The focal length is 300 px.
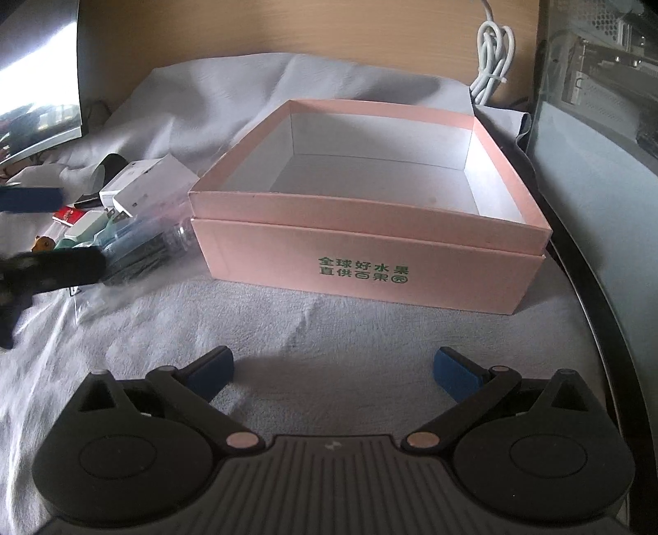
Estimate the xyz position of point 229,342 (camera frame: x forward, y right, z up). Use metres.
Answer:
(0.160, -0.057, -0.035)

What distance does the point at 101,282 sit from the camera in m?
0.184

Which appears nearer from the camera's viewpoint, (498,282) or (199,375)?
(199,375)

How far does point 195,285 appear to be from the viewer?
7.53 inches

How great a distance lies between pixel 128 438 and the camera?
4.8 cm

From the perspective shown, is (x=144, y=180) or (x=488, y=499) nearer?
(x=488, y=499)

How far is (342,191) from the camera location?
10.28 inches

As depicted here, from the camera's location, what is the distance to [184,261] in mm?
208

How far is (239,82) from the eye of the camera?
29.3cm

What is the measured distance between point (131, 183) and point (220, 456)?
271 mm

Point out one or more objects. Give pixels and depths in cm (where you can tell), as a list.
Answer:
- monitor (37, 82)
- coiled white cable (494, 62)
- brown figurine (43, 243)
- empty pink box (370, 243): 15.1 cm
- red lighter (68, 217)
- computer case (596, 103)

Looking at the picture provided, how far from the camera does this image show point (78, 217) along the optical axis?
9.39 inches

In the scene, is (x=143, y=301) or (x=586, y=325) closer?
(x=586, y=325)

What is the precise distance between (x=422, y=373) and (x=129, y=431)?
0.133 m

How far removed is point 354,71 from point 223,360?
1.030ft

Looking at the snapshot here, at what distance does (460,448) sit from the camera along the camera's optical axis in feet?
0.168

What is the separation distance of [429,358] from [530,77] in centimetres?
36.0

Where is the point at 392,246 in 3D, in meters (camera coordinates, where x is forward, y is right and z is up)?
(0.150, 0.030, 0.016)
